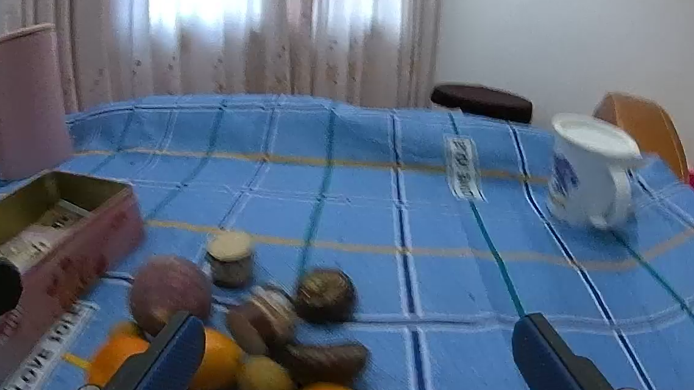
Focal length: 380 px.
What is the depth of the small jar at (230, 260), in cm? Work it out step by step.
Real size ≈ 3.9 cm
Edge pixels: (230, 230), (230, 288)
Size in the image = 288 - 230 = 58 px
Distance = focal length * real size / size in the image = 380 * 3.9 / 58 = 25.6 cm
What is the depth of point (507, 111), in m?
1.87
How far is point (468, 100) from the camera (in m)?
1.93
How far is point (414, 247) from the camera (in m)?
0.29
